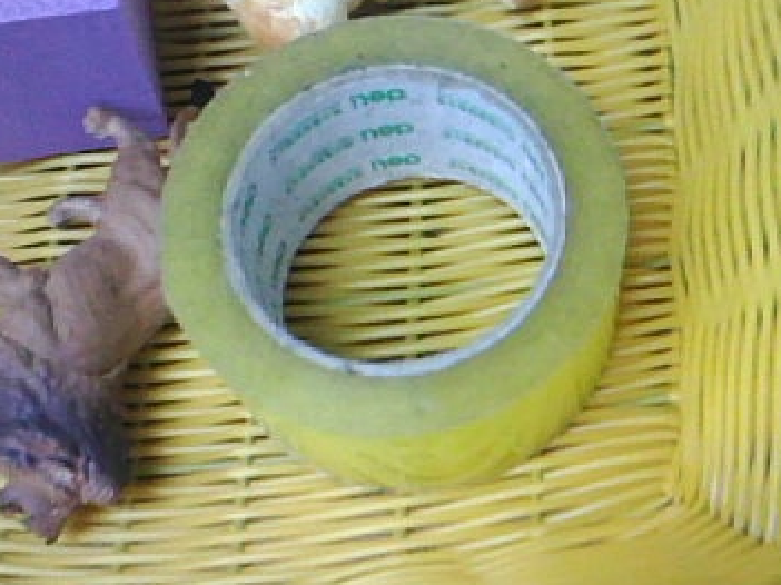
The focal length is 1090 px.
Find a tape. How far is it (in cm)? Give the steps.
Pixel: (368, 103)
Edge pixels: (394, 16), (394, 486)
Size in the image = 486 − 16 = 470 px
Real size ≈ 11.8 cm
Depth = focal length × real size ÷ size in the image = 1090 × 11.8 ÷ 470 = 27.4 cm
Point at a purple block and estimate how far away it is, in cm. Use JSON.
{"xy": [7, 14], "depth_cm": 27.3}
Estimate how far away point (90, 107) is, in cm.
30.7
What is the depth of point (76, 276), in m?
0.282
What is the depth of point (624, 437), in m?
0.290
